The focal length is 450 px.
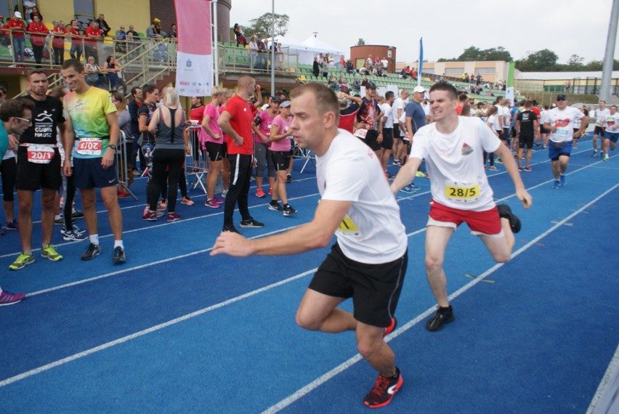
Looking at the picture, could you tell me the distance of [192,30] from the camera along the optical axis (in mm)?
8672

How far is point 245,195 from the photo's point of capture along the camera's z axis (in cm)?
664

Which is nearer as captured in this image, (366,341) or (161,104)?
(366,341)

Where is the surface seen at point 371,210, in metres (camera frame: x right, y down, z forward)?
(0.35, 0.02, 2.53)

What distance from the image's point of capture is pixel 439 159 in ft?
13.2

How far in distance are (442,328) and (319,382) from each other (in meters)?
1.34

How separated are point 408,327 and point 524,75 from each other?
85157 millimetres

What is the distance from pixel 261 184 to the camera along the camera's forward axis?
946 cm

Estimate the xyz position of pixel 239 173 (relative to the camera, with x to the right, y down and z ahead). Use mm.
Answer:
(-991, -477, 6293)

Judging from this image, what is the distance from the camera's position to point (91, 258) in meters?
5.48

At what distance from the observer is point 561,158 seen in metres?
10.6

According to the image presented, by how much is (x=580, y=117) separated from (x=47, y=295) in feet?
42.0

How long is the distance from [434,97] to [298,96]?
1.99 m

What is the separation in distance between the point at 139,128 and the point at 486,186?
6019mm

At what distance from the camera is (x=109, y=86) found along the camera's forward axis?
14148mm

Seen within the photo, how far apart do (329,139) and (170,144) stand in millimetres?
5038

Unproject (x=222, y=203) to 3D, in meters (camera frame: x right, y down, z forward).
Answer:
(-1.70, -0.06, 8.73)

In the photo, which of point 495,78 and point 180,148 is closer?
point 180,148

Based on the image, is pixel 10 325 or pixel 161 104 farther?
pixel 161 104

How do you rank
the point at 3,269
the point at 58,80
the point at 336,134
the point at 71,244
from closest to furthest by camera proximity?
the point at 336,134, the point at 3,269, the point at 71,244, the point at 58,80

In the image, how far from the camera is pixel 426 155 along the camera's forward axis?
407 cm

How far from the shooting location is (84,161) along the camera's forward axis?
17.0 ft

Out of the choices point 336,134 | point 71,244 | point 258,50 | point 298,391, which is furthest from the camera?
point 258,50
